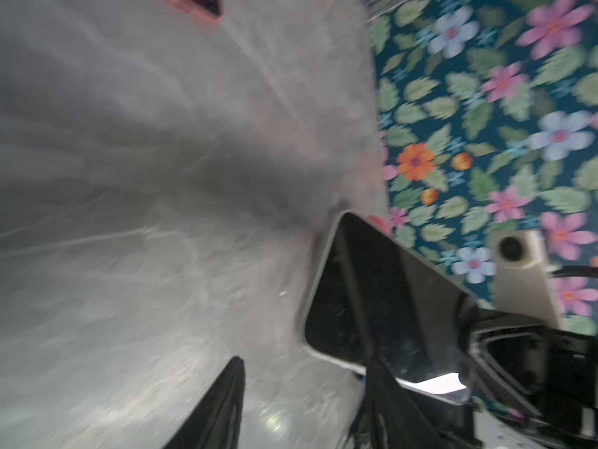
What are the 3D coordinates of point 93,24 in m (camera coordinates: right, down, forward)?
(-0.116, -0.105, 0.147)

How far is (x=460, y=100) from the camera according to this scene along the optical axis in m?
0.569

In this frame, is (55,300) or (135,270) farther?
(135,270)

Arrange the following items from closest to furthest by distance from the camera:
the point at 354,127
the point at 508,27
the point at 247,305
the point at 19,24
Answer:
the point at 19,24
the point at 247,305
the point at 354,127
the point at 508,27

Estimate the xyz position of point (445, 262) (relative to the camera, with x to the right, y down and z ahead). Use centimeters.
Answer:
(39.0, 9.6, 64.6)

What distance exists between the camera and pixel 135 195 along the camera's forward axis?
0.159 m

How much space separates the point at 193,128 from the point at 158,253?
0.295 ft

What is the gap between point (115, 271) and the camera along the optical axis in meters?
0.149

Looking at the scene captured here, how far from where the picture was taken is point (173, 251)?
17.6 centimetres

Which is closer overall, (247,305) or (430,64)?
(247,305)

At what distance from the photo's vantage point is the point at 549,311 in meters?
0.185

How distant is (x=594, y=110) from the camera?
45.1 cm

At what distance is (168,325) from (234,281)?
60mm

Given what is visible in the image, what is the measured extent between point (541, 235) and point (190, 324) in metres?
0.701

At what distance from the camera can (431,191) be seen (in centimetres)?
63.7

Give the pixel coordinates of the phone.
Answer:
[382,299]

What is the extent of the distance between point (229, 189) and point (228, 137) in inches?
1.67

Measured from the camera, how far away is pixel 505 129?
53.2cm
